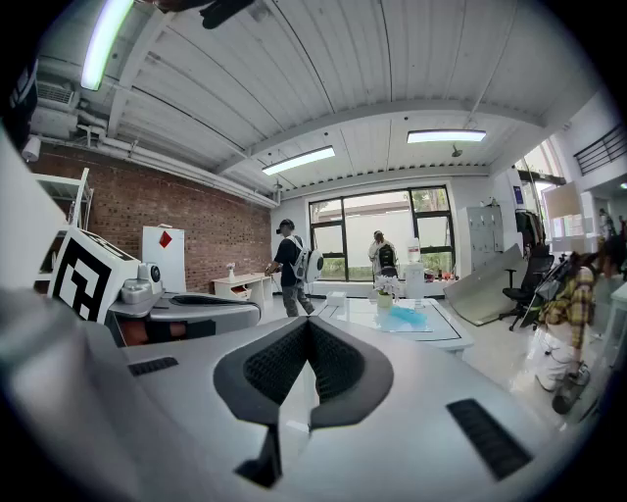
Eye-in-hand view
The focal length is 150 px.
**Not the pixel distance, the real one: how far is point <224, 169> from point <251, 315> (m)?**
~3.000 metres

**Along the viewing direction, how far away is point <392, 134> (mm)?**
~1786 millimetres

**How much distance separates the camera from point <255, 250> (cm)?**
~367.0 centimetres

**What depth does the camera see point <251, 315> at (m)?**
~0.144 metres

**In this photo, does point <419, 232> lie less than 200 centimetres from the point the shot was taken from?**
no

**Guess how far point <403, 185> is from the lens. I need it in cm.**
~298.5 centimetres

